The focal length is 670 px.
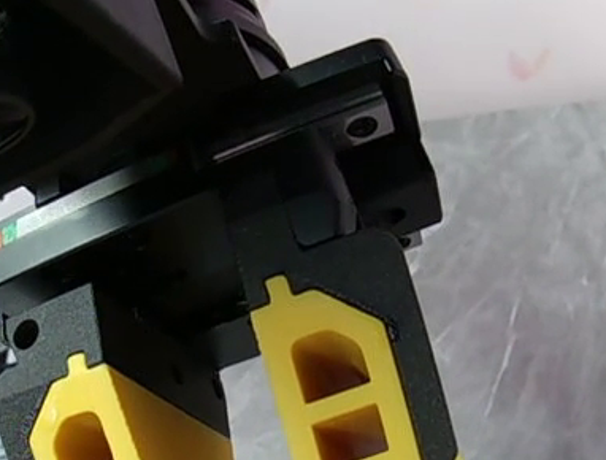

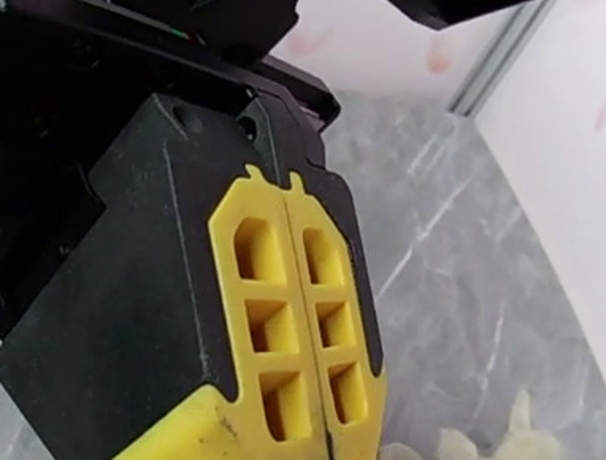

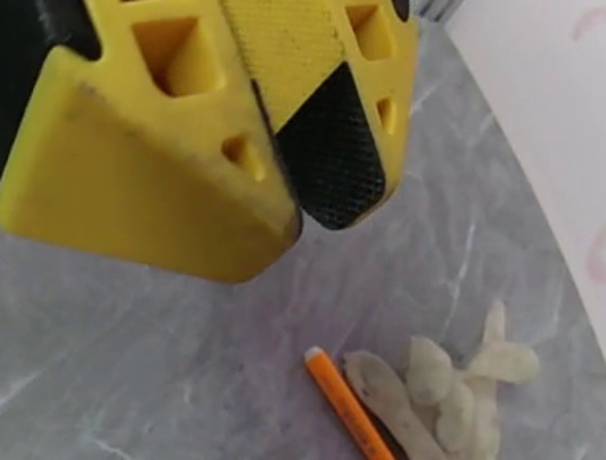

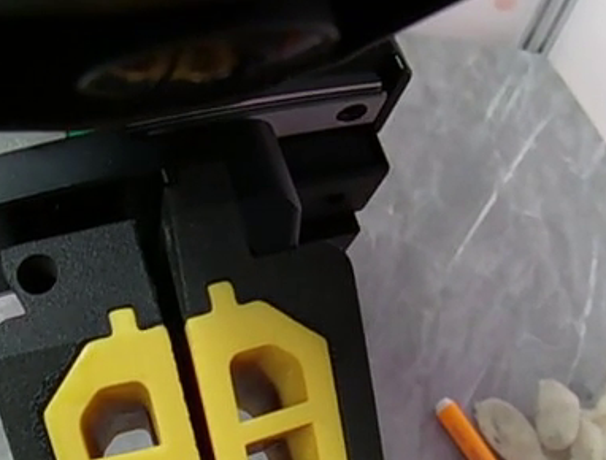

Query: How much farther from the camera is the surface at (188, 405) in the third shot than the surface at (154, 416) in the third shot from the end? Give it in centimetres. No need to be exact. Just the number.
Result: 32
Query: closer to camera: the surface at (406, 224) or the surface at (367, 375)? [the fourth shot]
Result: surface at (367, 375)
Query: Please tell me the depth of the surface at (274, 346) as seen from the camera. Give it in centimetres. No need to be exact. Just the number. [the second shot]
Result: 10
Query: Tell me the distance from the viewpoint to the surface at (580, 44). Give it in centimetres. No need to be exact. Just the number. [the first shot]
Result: 76
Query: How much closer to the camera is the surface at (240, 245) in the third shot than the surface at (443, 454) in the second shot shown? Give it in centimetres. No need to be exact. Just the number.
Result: 40
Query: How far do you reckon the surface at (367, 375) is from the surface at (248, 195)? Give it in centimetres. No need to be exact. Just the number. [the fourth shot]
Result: 3
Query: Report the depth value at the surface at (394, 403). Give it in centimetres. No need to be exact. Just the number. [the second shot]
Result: 54
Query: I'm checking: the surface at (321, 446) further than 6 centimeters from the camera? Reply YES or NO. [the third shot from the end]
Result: YES.
